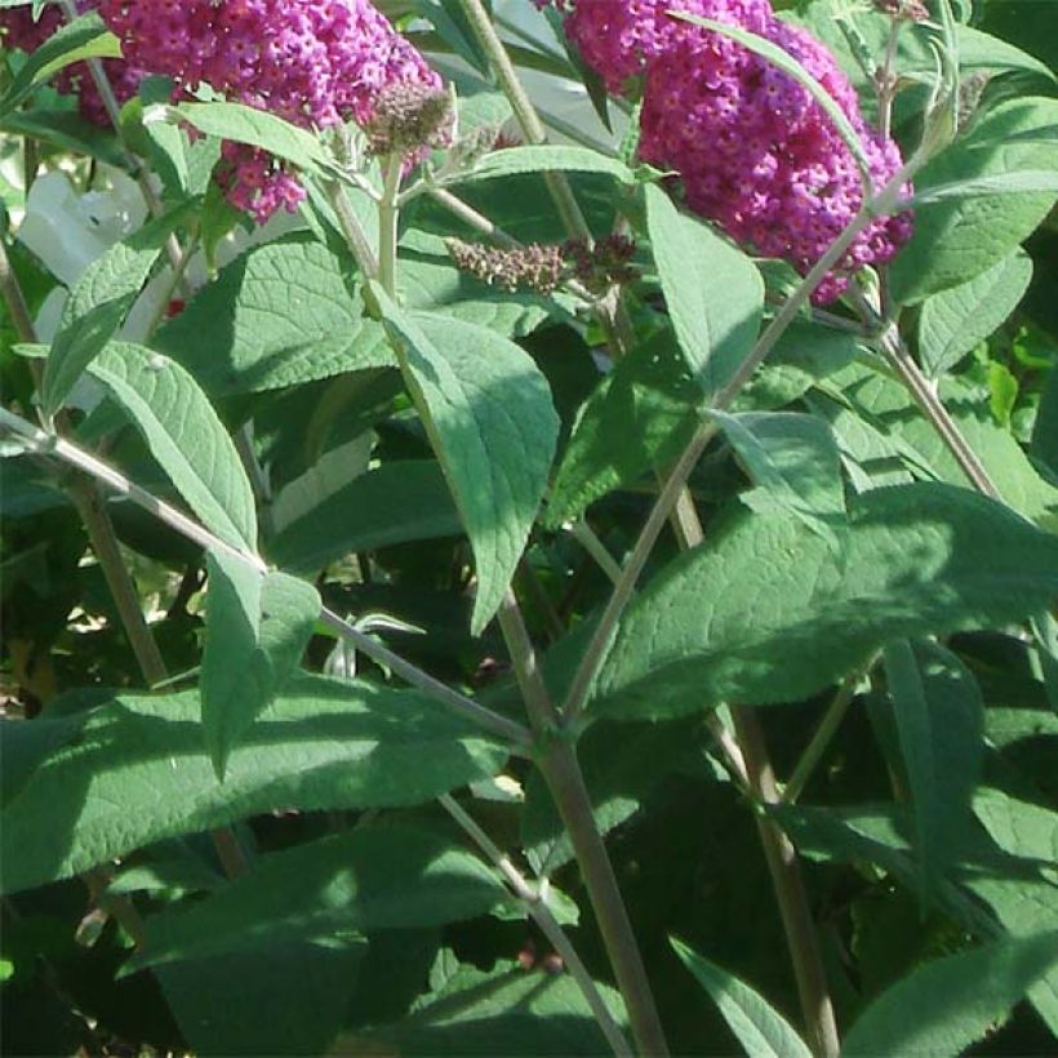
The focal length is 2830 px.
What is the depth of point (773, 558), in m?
1.110
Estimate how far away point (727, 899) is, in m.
1.409
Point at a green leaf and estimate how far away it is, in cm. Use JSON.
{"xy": [329, 894], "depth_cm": 116.1}
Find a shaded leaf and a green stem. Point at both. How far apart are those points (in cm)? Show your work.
Shaded leaf: at (480, 434), depth ≈ 97.6 cm
Green stem: at (710, 431), depth ≈ 104.1 cm
Gap in the image plane ≈ 8.3 cm
Depth gap = 104.1 - 97.6 = 6.5 cm
Distance = √(gap in the image plane² + depth gap²) = √(8.3² + 6.5²) = 10.5 cm
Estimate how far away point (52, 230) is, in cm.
153.9
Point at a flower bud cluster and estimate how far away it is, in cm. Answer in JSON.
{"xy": [511, 265], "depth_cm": 100.6}
